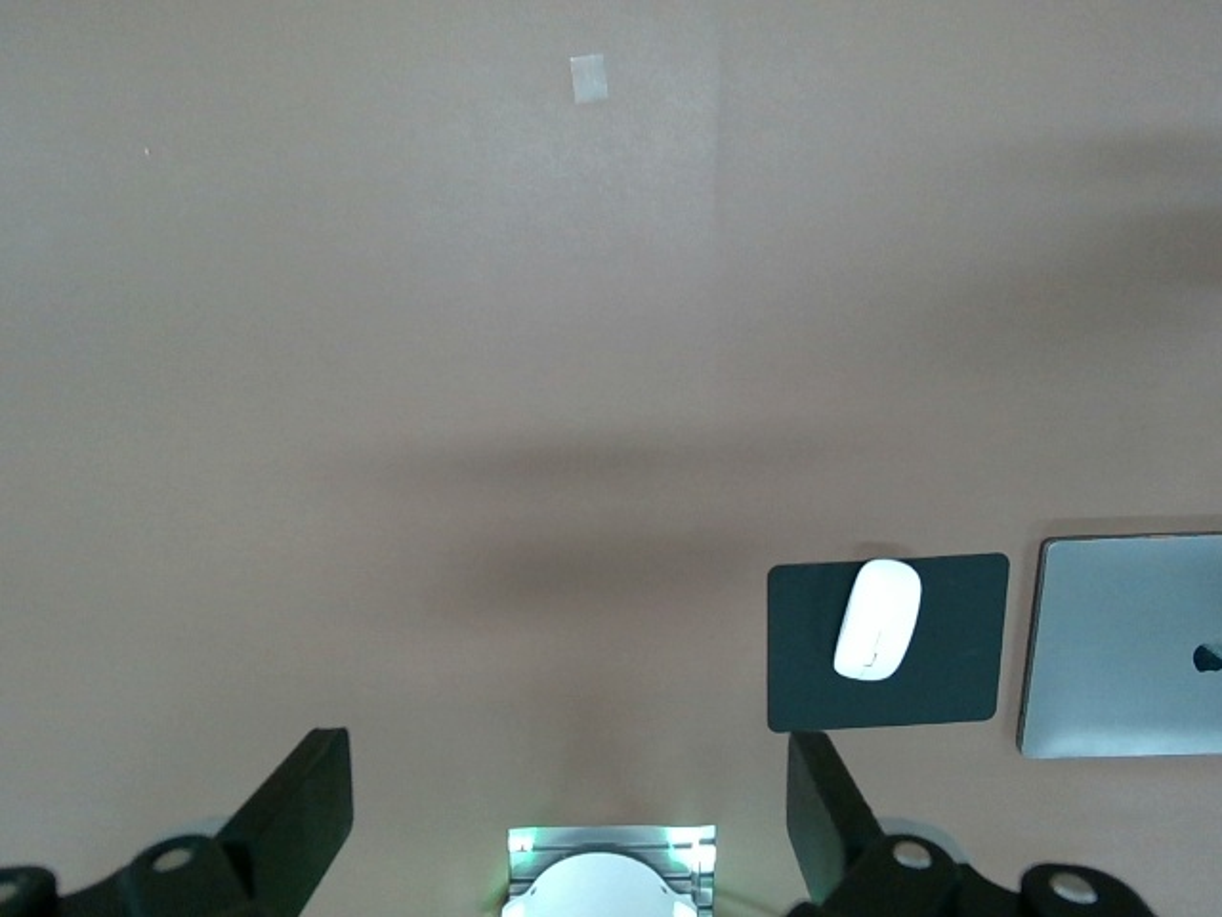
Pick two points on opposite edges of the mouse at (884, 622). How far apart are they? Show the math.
Real size ~ 6.0 cm
Edge pixels: (847, 612), (913, 630)
Apparent size = sqrt((913 - 847)**2 + (630 - 612)**2) = 68 px
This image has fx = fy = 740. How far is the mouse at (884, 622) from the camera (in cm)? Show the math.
Distance = focal length * real size / apparent size = 740 * 6.0 / 68 = 65.3 cm
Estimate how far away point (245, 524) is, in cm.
61.5
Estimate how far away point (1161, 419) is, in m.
0.595
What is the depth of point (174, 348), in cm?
57.6
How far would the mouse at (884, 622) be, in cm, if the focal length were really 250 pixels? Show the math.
Distance = focal length * real size / apparent size = 250 * 6.0 / 68 = 22.1 cm
